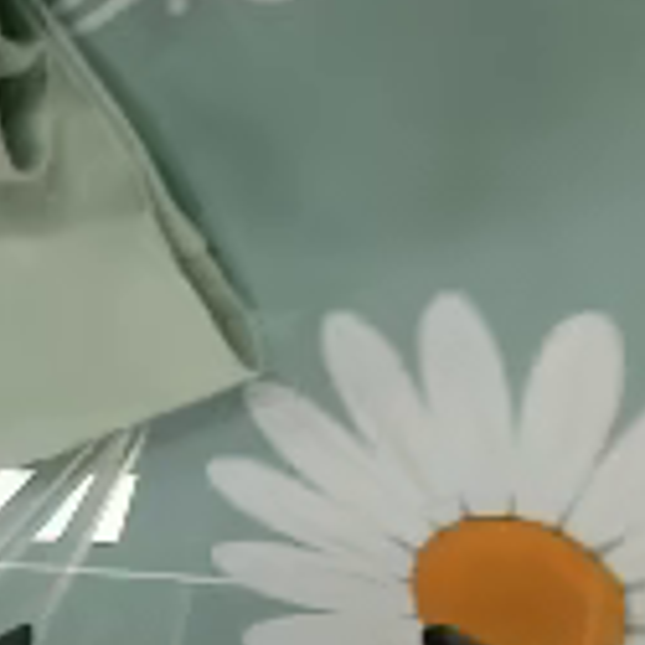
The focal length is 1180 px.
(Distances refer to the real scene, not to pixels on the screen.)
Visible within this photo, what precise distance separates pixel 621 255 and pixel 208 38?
0.230 ft

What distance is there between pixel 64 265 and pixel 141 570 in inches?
2.69

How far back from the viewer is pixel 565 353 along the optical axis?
7.36 inches

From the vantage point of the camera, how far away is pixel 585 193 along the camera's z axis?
0.177 metres

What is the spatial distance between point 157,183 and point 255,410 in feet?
0.144

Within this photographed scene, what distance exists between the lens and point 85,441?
228mm

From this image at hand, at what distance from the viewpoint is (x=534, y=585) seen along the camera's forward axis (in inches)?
8.10

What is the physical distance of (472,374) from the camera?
0.637 feet

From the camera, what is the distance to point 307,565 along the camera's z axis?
0.224 metres

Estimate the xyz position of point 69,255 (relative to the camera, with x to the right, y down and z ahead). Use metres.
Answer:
(-0.045, -0.012, 0.211)

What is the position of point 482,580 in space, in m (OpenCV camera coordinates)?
(0.028, 0.046, 0.209)

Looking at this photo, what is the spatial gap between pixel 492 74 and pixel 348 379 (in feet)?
0.184

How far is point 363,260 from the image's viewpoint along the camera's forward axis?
0.193 metres

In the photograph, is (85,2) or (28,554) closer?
(85,2)

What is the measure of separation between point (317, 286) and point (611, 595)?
0.072m

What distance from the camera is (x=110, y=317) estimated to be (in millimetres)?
214

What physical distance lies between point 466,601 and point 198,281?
7.5cm

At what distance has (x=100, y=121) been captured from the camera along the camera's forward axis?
0.198 metres

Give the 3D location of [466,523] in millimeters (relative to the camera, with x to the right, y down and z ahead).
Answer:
(25, 35, 206)

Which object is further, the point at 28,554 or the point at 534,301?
the point at 28,554

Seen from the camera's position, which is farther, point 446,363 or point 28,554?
point 28,554
